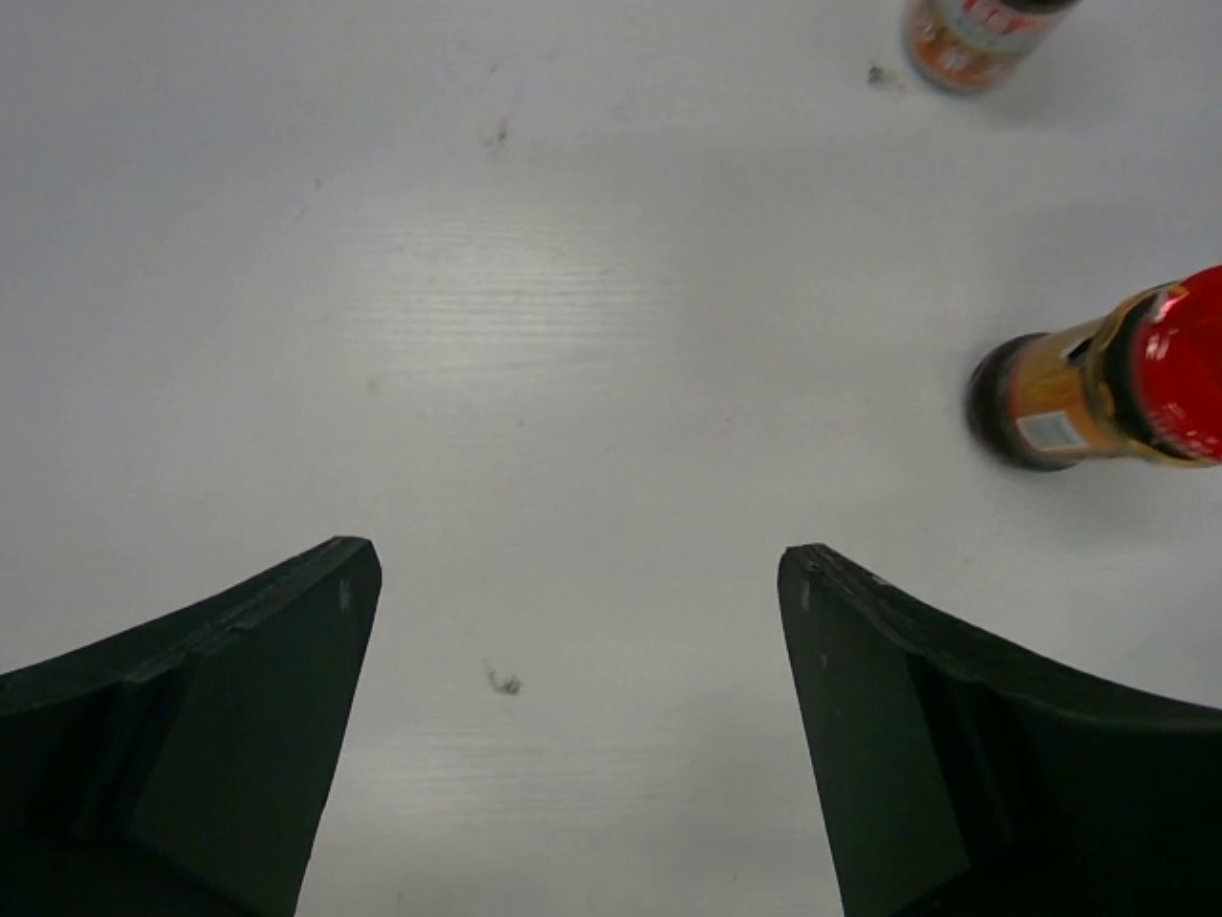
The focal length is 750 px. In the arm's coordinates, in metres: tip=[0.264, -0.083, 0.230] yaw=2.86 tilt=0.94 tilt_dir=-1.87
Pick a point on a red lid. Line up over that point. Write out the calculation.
Red lid: pixel (1177, 342)
Where the gripper would land: (582, 532)
Gap right in the image ≈ 0.188 m
Gap up in the image ≈ 0.064 m
Image right, in the arm's axes = (cos(yaw), sin(yaw)) = (cos(2.86), sin(2.86)) = (-0.961, 0.278)
Image up, in the arm's axes = (-sin(yaw), cos(yaw)) = (-0.278, -0.961)
Move = gap right × image right + gap up × image up = 0.188 × (-0.961, 0.278) + 0.064 × (-0.278, -0.961) = (-0.198, -0.009) m
Target = tip + move = (0.264, -0.083) + (-0.198, -0.009) = (0.066, -0.092) m
Length of the move = √((-0.198)² + (-0.009)²) = 0.198 m
Already lined up (within 0.02 m)? 0.198 ≥ 0.02, so no
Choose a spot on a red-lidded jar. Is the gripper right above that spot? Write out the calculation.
Red-lidded jar: pixel (1127, 383)
Where the gripper would land: (582, 532)
Gap right in the image ≈ 0.181 m
Gap up in the image ≈ 0.053 m
Image right, in the arm's axes = (cos(yaw), sin(yaw)) = (cos(2.86), sin(2.86)) = (-0.961, 0.278)
Image up, in the arm's axes = (-sin(yaw), cos(yaw)) = (-0.278, -0.961)
Move = gap right × image right + gap up × image up = 0.181 × (-0.961, 0.278) + 0.053 × (-0.278, -0.961) = (-0.189, -0.001) m
Target = tip + move = (0.264, -0.083) + (-0.189, -0.001) = (0.075, -0.084) m
Length of the move = √((-0.189)² + (-0.001)²) = 0.189 m
Lined up (within 0.02 m)? 0.189 ≥ 0.02, so no
